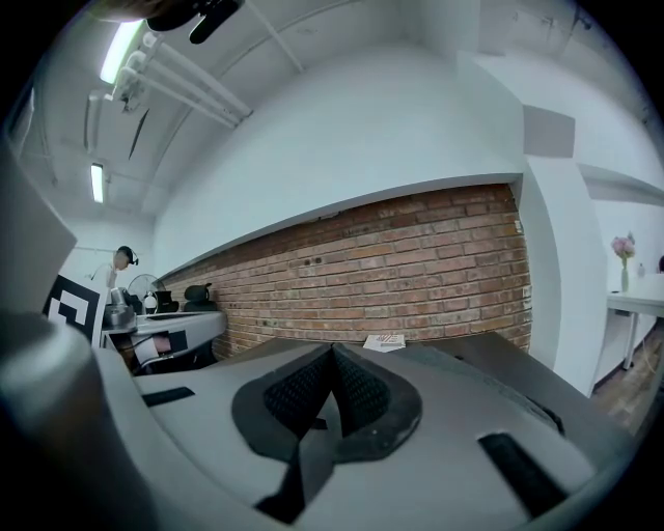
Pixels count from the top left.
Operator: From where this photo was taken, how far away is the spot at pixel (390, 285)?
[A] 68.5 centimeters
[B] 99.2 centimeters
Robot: A
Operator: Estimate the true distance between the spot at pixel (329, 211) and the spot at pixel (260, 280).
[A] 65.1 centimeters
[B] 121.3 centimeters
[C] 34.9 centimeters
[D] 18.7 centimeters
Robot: A
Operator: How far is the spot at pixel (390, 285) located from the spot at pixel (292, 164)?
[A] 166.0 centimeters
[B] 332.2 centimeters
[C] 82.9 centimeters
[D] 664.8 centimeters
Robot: C
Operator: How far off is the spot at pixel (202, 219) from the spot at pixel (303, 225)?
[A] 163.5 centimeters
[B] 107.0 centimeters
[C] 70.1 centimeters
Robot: B
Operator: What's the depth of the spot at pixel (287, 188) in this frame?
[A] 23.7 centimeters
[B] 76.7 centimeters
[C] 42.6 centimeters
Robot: B
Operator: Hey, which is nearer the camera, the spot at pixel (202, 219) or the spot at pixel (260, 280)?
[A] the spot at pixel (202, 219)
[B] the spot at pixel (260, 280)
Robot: B
